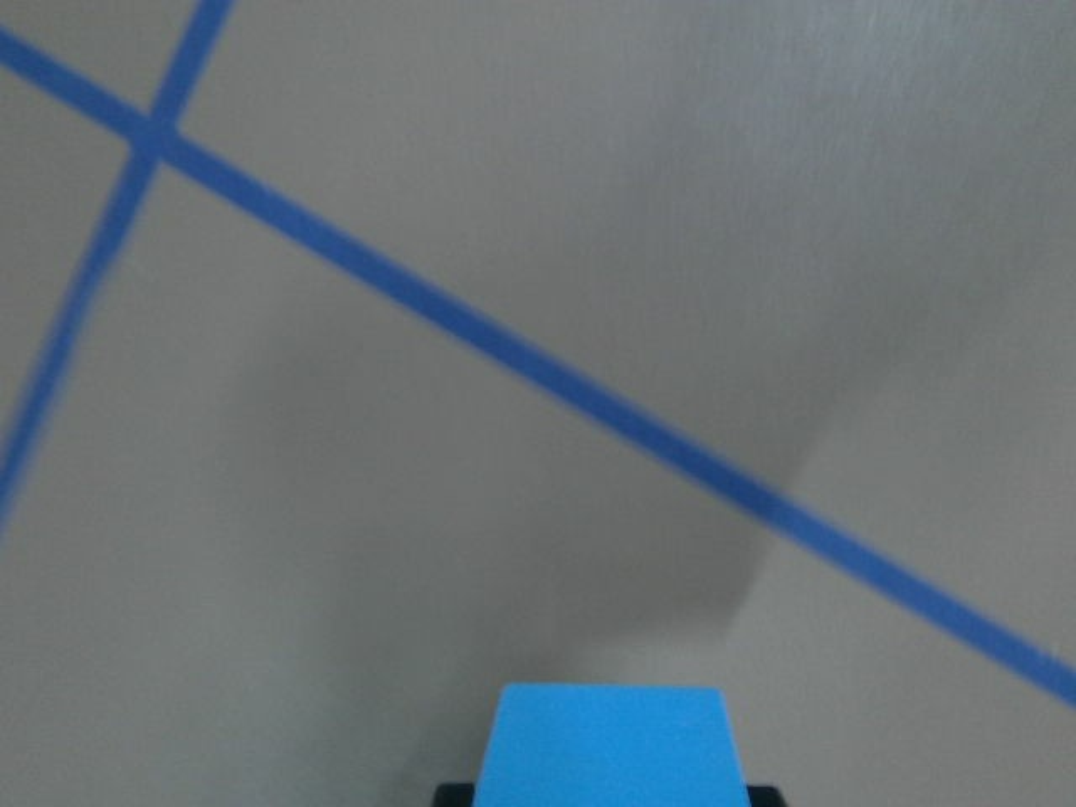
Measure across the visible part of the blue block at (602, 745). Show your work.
True span ~ 4.7 cm
Endpoints: (488, 745), (733, 745)
Span in pixels = 733 - 488 = 245 px
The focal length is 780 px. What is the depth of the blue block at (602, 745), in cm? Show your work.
Distance = focal length * true span / span in pixels = 780 * 4.7 / 245 = 15.0 cm
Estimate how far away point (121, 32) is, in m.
0.225
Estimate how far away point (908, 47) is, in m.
0.206
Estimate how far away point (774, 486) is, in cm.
22.1
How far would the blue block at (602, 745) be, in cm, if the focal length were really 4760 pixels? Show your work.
Distance = focal length * true span / span in pixels = 4760 * 4.7 / 245 = 91.3 cm
